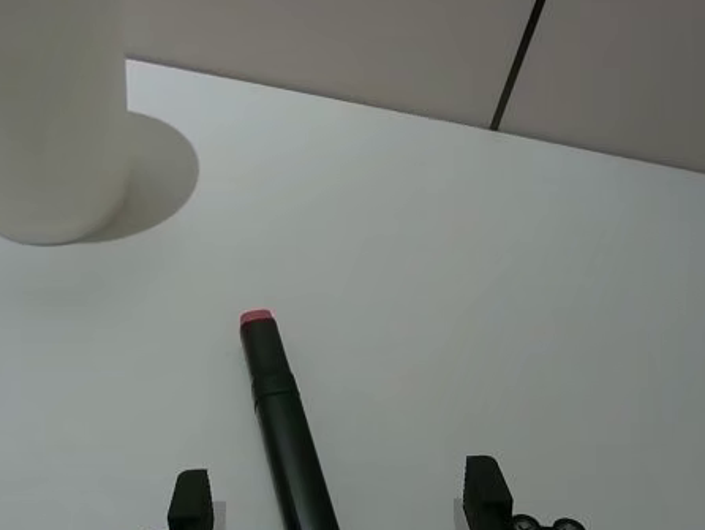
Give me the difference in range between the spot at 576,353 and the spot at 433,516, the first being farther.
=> Around 5.4cm.
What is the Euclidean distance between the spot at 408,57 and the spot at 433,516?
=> Around 21.7cm.
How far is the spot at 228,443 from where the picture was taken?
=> Around 22.3cm.
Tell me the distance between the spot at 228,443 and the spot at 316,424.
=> Around 3.4cm.
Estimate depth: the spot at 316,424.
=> Around 23.2cm.
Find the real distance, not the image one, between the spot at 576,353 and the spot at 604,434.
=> Around 3.7cm.
